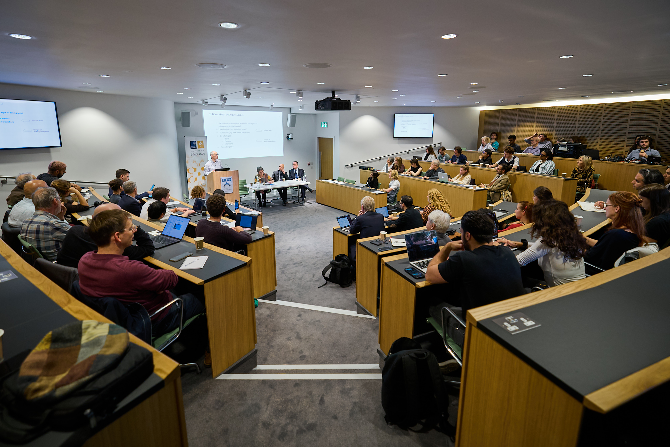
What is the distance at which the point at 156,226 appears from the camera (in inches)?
159

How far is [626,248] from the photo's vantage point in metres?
2.94

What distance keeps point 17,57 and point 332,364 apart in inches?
188

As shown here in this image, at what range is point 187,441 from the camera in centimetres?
144

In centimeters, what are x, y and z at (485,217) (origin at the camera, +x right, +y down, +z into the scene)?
(100, -4, 229)

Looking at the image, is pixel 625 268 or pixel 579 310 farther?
pixel 625 268

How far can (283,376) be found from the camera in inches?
117

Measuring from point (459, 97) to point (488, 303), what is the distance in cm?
843

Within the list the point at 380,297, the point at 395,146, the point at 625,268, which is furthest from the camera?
the point at 395,146

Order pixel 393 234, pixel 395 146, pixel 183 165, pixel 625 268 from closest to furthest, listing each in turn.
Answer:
pixel 625 268 < pixel 393 234 < pixel 183 165 < pixel 395 146

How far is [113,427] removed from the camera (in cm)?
117

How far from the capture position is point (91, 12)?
2.38 metres

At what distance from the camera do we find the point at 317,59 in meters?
4.03

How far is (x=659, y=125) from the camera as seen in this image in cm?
987

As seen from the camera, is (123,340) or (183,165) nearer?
(123,340)

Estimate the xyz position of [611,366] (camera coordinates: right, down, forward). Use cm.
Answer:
(102, 53, 128)

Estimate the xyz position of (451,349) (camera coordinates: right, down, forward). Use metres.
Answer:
(0.81, 0.88, 2.41)

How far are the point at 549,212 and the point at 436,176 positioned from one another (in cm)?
688

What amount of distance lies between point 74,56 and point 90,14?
6.04 ft

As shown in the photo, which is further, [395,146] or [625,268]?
[395,146]

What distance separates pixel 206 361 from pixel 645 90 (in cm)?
1025

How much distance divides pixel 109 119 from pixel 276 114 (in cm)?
523

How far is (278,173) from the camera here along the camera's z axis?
10.5m
